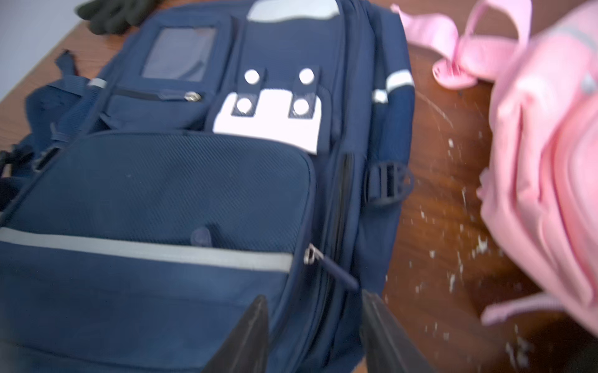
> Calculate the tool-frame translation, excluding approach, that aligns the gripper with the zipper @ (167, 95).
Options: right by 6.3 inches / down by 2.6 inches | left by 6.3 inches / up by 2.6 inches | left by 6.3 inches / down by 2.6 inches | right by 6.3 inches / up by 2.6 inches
left by 6.3 inches / up by 2.6 inches
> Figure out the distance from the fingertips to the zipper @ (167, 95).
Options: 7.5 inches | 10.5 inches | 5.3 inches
10.5 inches
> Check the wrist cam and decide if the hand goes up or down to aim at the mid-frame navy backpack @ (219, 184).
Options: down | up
up
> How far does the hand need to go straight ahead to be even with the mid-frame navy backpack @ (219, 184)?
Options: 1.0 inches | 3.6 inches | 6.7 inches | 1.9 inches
3.6 inches
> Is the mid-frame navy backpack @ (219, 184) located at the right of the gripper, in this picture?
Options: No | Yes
No
